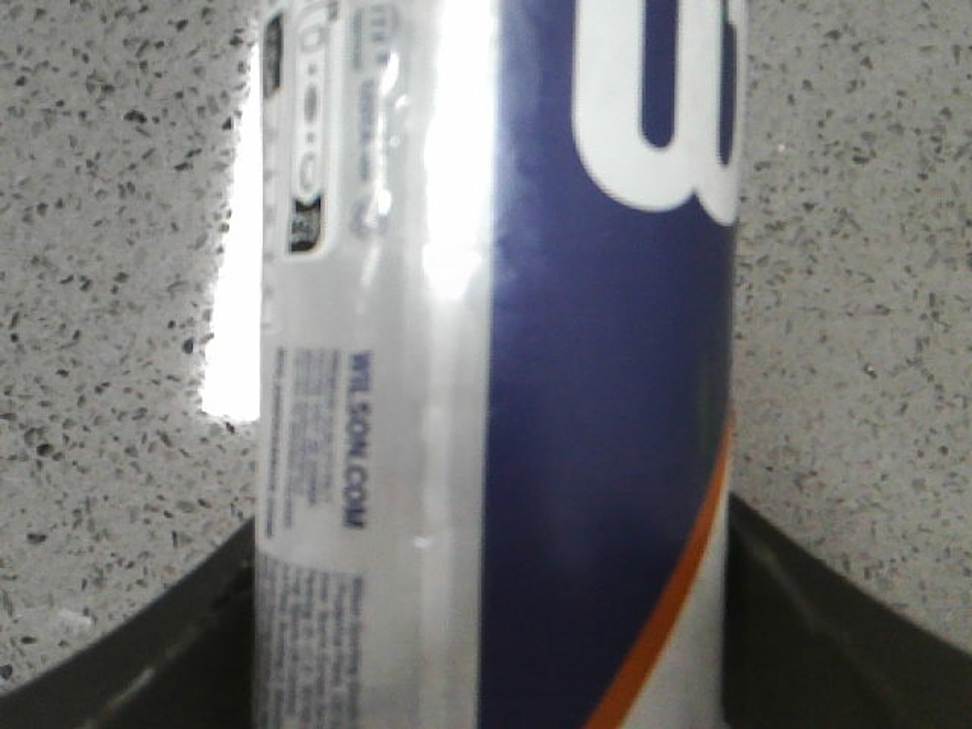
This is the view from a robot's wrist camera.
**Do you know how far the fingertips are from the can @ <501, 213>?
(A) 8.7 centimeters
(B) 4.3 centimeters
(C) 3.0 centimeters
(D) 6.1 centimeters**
(D) 6.1 centimeters

